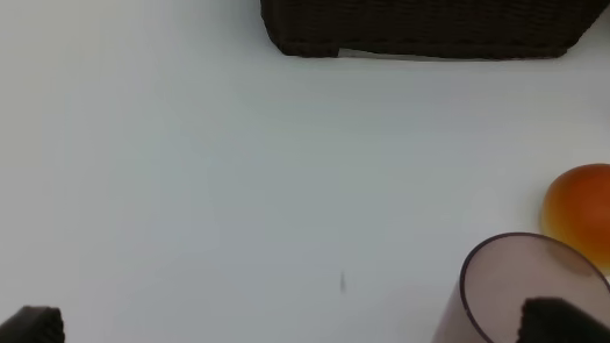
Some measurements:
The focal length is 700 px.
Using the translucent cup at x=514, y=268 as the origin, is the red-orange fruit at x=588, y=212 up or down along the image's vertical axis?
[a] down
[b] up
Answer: [b]
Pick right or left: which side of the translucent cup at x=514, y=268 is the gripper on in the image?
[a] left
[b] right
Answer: [a]
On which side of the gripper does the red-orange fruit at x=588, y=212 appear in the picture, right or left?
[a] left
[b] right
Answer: [b]
